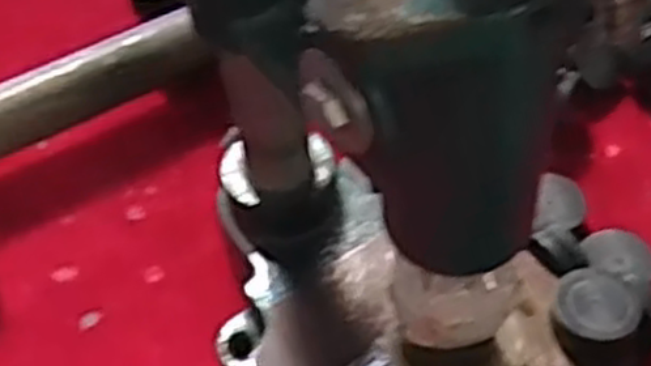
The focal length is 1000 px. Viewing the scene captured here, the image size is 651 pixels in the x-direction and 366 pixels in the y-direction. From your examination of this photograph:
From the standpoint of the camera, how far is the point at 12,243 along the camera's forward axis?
1.464 ft

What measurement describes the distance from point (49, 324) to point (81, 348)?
0.061ft

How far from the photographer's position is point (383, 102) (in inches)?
9.55

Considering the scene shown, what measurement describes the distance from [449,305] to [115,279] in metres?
0.182

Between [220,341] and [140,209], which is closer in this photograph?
[220,341]

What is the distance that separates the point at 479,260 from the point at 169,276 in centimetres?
18.7

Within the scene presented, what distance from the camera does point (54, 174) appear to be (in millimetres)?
475

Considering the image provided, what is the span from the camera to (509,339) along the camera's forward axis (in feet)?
1.149

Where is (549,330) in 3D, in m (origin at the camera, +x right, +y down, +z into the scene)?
(0.084, 0.055, 0.368)

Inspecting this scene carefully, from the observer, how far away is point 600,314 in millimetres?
357

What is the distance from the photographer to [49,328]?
1.374ft

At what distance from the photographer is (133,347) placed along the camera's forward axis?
16.21 inches

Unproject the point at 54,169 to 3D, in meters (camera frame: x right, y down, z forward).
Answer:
(-0.124, -0.006, 0.477)

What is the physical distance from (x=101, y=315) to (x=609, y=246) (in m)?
0.215

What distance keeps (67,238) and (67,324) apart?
0.044 meters

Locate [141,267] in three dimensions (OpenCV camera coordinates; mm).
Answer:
(-78, 36, 434)

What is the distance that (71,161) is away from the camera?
0.480m

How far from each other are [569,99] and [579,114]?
1.4cm

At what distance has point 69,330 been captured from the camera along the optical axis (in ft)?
1.371
